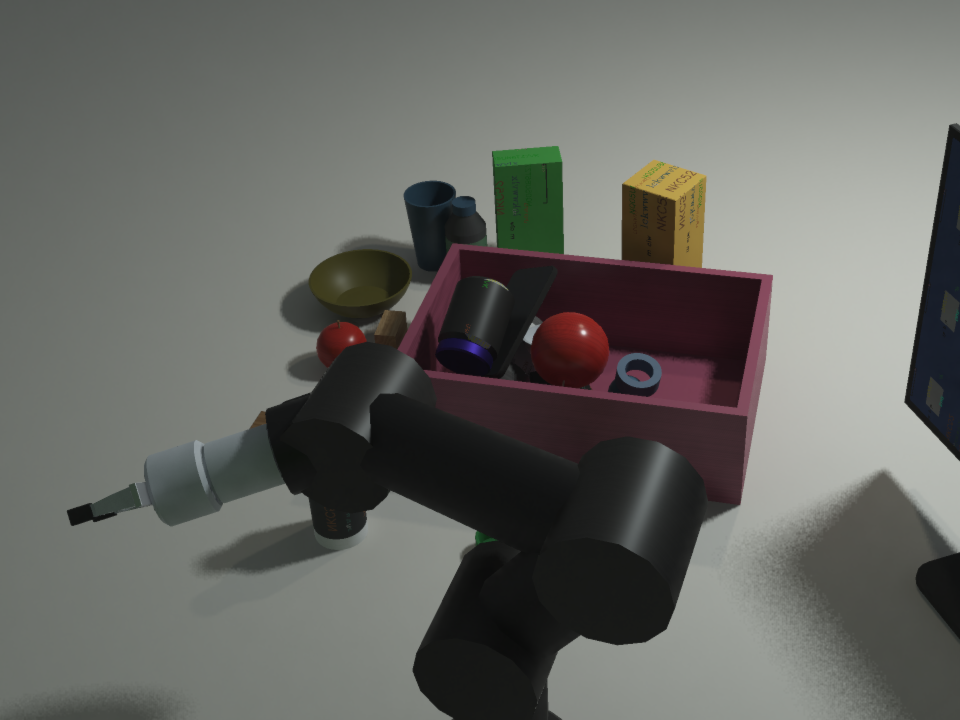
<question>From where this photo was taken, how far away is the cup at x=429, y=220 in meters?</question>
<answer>1.82 metres</answer>
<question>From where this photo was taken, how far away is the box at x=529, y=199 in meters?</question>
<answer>1.78 metres</answer>
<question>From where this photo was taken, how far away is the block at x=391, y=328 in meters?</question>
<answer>1.72 metres</answer>
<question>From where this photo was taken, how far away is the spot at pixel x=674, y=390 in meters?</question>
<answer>1.64 metres</answer>
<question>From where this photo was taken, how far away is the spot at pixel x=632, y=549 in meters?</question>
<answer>0.93 metres</answer>
